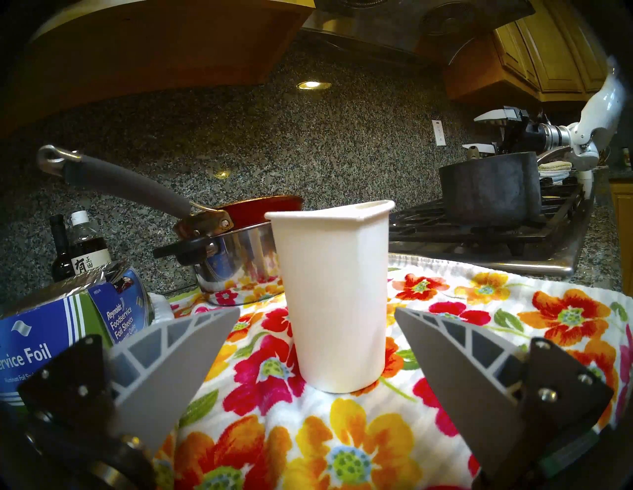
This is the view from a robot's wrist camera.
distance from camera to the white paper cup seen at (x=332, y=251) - 11 cm
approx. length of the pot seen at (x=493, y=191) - 14 cm
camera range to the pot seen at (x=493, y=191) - 29 cm
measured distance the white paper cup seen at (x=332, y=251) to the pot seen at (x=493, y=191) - 30 cm
